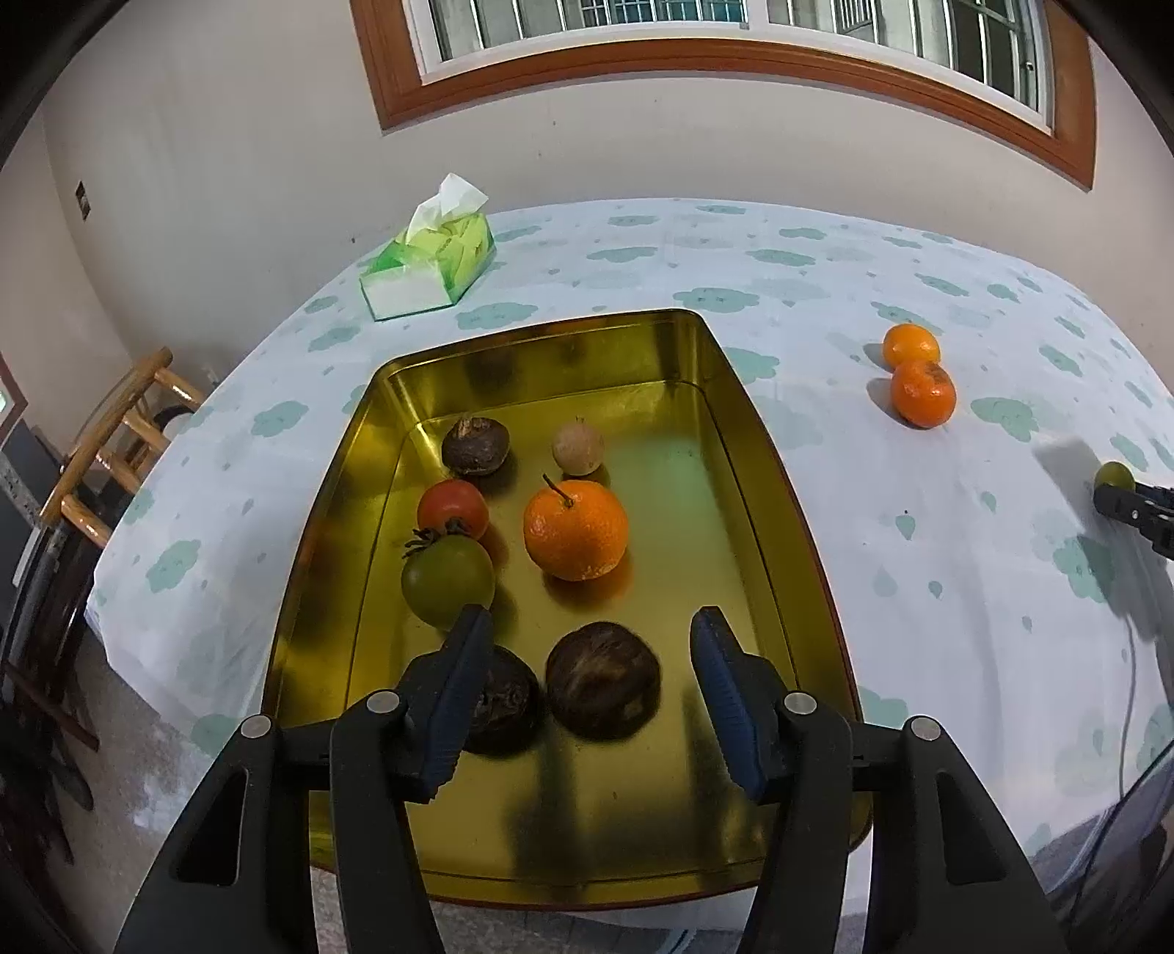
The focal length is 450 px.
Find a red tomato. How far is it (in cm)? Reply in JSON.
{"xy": [450, 498], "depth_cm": 18.1}
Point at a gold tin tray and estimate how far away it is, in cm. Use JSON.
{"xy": [569, 823], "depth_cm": 12.0}
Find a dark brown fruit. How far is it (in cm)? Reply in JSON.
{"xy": [601, 671], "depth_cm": 12.7}
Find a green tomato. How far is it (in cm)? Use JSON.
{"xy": [450, 574], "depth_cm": 15.5}
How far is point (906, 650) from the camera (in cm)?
13.7
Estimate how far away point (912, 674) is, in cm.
13.0
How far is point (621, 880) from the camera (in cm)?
10.4
